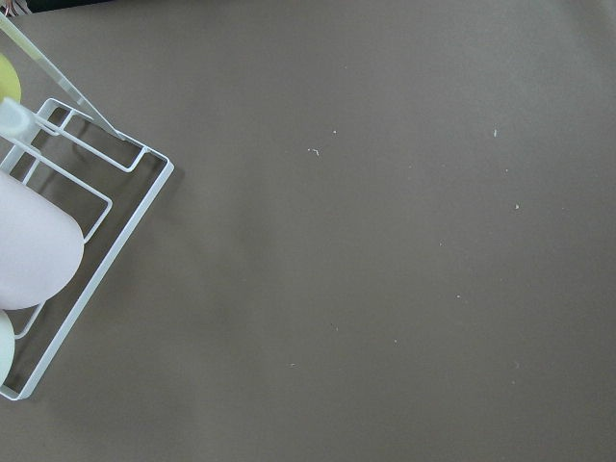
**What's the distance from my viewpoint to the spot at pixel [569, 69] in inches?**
16.7in

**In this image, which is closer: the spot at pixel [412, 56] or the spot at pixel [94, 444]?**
The spot at pixel [94, 444]

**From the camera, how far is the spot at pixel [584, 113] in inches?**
16.3in

